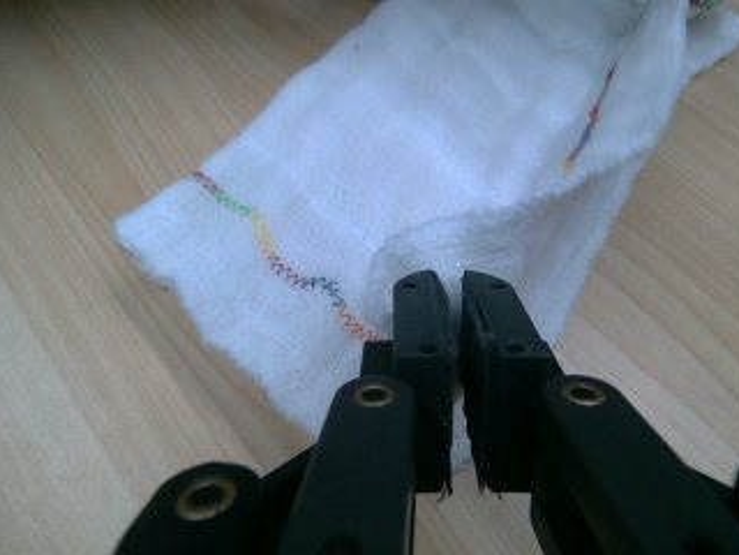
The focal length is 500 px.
Comparing pixel (315, 324) and pixel (730, 183), the more distant object is pixel (730, 183).
Comparing pixel (419, 380) and pixel (172, 68), the more distant object is pixel (172, 68).
In this image, the depth of pixel (79, 45) is roughly 20 cm.
Along the camera's viewing axis, pixel (361, 77) is 19 cm out.
The distance from the camera to pixel (31, 63) is 20 cm.
Pixel (361, 77) lies at a distance from pixel (419, 380) of about 15 cm.
